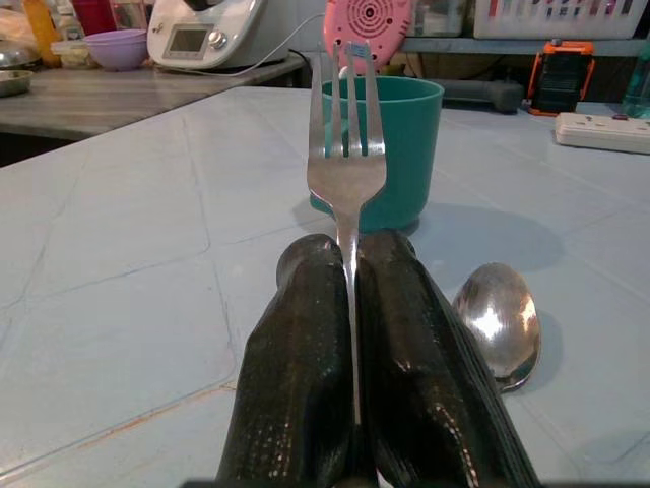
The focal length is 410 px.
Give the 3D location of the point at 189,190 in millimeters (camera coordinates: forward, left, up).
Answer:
(357, 118, 40)

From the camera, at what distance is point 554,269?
247mm

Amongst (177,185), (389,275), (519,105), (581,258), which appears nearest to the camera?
(389,275)

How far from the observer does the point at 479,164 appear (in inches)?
15.87

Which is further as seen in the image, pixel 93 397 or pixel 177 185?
pixel 177 185

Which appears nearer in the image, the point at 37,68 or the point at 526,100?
the point at 526,100

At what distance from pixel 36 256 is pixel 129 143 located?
25.4 centimetres

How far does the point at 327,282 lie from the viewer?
0.236ft

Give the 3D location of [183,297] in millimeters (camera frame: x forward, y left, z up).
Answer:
(228, 79, -34)

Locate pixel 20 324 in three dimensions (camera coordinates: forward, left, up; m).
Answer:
(0.211, 0.156, -0.046)

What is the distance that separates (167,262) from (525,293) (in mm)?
204

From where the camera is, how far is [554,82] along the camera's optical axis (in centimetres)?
53.0

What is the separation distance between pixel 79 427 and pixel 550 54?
23.82 inches

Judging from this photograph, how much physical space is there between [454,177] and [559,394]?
236 mm

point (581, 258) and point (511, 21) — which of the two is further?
point (511, 21)

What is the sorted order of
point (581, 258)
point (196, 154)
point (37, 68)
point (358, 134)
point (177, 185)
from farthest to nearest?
point (37, 68)
point (196, 154)
point (177, 185)
point (581, 258)
point (358, 134)

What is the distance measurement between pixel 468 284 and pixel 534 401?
57 mm

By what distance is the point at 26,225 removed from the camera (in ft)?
1.003

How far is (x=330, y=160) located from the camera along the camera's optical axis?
127 millimetres

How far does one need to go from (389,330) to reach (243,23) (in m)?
0.923

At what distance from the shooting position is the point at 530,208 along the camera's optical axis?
12.45 inches

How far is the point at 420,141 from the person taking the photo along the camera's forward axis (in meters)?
0.245

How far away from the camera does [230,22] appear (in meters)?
0.862
